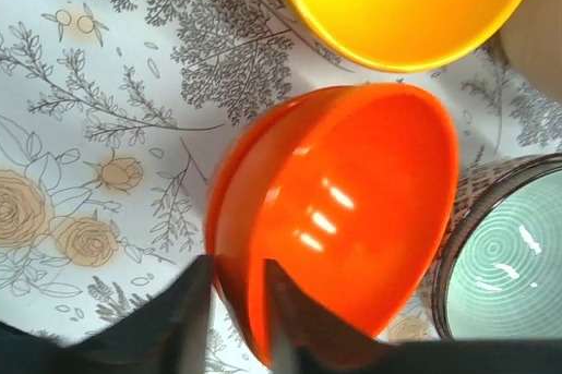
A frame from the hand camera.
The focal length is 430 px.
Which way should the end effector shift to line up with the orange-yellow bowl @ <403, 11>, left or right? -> right
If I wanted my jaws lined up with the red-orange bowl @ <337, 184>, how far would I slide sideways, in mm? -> right 42
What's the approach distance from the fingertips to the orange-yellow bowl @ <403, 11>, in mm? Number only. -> 95
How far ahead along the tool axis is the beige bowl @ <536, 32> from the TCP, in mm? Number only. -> 94
